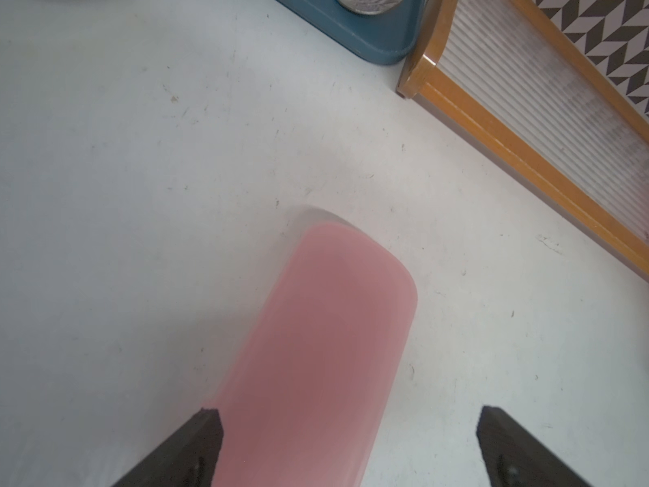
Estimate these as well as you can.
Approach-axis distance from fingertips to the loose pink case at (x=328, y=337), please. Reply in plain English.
The fingertips would come level with the loose pink case at (x=328, y=337) after a forward move of 5.0 cm.

